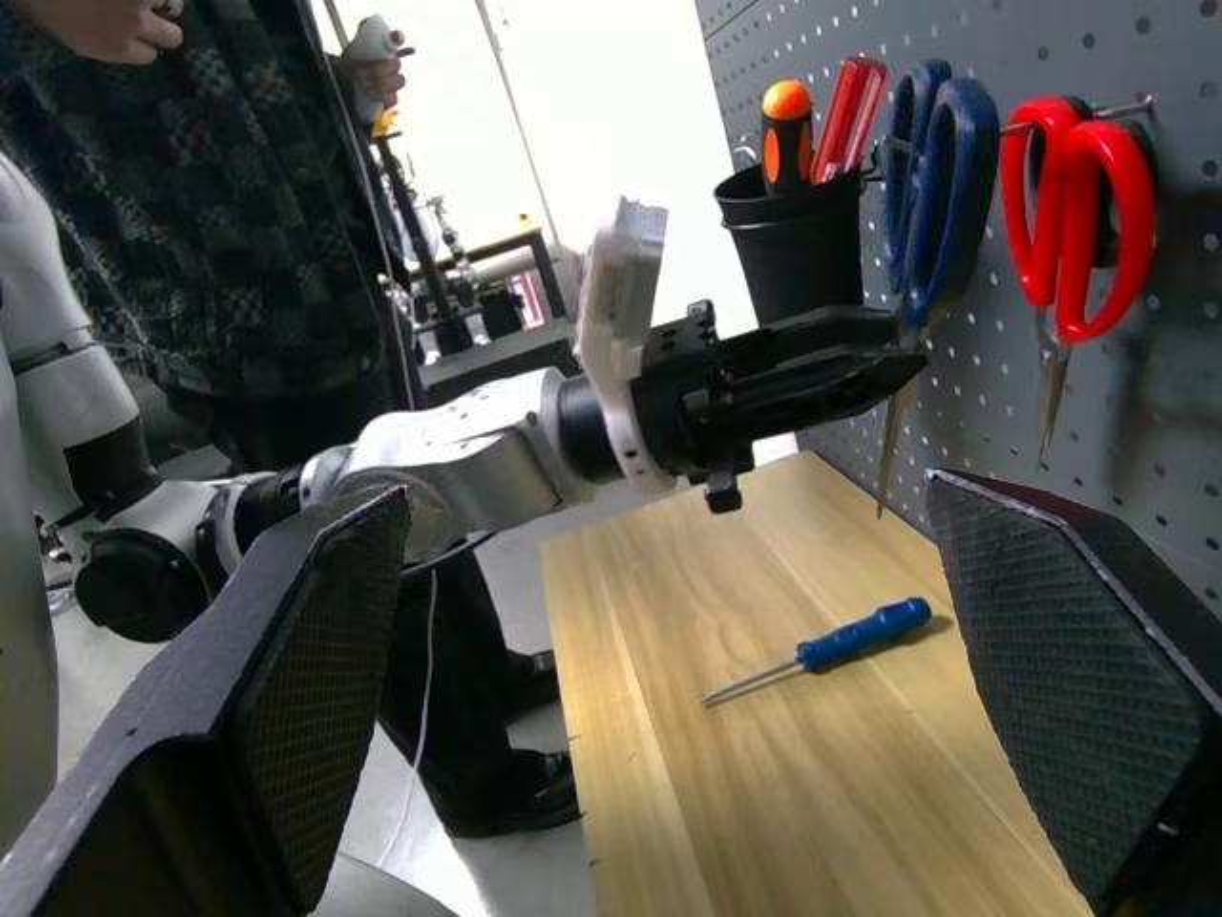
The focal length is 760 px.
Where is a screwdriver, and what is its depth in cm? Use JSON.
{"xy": [898, 619], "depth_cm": 46.0}
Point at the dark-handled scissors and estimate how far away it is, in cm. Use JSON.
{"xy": [1083, 151], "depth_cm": 24.7}
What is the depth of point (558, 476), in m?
0.326
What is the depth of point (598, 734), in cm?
46.1
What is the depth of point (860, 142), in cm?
38.9
